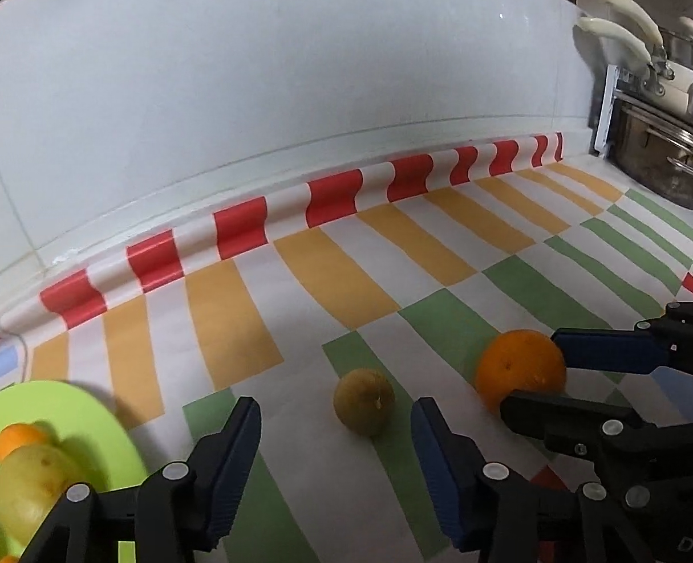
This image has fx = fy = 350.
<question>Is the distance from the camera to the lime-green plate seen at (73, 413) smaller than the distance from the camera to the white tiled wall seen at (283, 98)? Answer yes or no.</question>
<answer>yes</answer>
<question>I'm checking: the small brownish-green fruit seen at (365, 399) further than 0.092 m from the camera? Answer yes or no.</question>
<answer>yes</answer>
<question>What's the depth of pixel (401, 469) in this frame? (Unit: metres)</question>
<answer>Close to 0.126 m.</answer>
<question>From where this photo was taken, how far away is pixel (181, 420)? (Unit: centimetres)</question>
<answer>Roughly 14.5 cm from the viewpoint.</answer>
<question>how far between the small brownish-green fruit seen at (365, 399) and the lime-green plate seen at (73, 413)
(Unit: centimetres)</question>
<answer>~14.6 cm</answer>
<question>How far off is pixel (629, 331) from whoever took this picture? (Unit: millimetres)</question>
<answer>110 mm, roughly.</answer>
